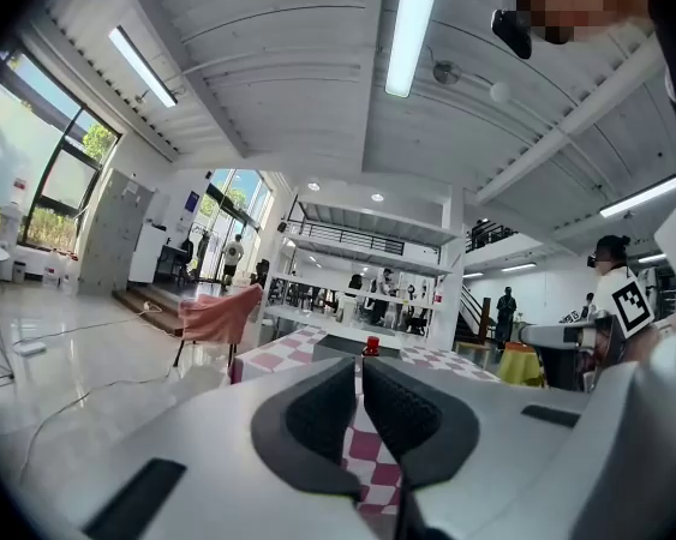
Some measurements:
Input: Please report the distance between the lens and pixel (380, 167). I need it in meters.
Output: 2.44 m.
Input: Pixel (259, 241) further away than the bottle at (371, 347)?
Output: yep
Input: Pixel (297, 144) vs pixel (324, 205): is the first one farther from the camera?
Output: yep
Input: Pixel (472, 261) is less than 10 m from camera, true?
Output: yep
Input: Identify the one closer to the camera: pixel (510, 179) or pixel (506, 219).
Output: Pixel (510, 179) sits closer.
